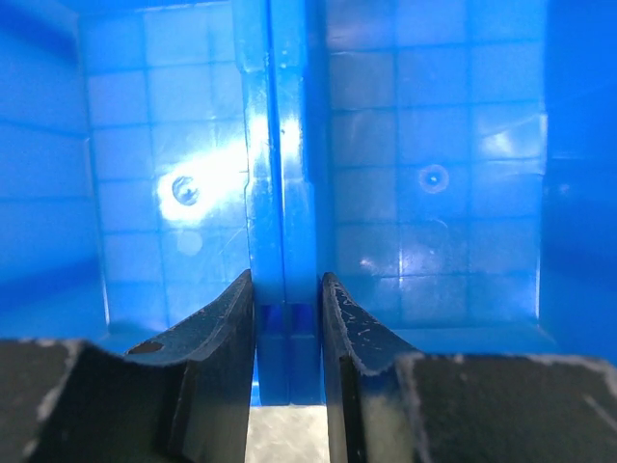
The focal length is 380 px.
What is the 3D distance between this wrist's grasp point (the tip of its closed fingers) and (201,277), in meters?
0.092

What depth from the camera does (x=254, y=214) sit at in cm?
13.3

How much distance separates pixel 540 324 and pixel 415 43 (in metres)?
0.170

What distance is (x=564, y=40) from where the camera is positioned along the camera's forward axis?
0.185 metres

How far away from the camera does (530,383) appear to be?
0.032 m

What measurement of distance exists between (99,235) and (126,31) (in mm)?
118

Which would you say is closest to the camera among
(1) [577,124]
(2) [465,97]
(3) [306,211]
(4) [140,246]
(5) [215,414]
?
(5) [215,414]

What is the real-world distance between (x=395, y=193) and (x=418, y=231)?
0.025 m

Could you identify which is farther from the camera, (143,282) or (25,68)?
(143,282)

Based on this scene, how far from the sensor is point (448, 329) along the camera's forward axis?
0.215 meters

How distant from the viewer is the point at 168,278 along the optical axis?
22.4cm

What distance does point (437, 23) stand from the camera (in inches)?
7.79

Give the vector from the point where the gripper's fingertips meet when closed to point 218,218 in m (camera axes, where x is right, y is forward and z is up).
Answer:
(-0.045, 0.068, 0.027)

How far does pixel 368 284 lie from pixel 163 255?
12.2 centimetres

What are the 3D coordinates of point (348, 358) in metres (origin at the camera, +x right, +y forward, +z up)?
(0.007, 0.068, -0.022)

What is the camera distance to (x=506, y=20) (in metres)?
0.195

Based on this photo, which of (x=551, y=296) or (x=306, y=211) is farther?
(x=551, y=296)

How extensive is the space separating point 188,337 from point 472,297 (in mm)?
179

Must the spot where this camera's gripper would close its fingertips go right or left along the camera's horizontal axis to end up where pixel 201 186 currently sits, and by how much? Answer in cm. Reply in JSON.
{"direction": "left", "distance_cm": 5.4}

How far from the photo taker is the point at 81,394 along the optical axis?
3.5 centimetres

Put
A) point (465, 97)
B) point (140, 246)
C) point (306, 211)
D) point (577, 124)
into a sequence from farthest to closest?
point (140, 246), point (465, 97), point (577, 124), point (306, 211)

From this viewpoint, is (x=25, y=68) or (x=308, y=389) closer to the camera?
(x=308, y=389)

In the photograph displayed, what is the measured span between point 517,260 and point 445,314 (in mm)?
50

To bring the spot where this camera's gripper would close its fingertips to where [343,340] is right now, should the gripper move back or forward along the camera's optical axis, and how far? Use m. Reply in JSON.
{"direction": "back", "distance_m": 0.068}

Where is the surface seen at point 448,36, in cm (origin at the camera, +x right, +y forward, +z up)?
(7.5, 19.8, 10.5)

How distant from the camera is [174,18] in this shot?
0.681 ft

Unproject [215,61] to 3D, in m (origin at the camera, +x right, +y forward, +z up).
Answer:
(-0.051, 0.208, 0.096)
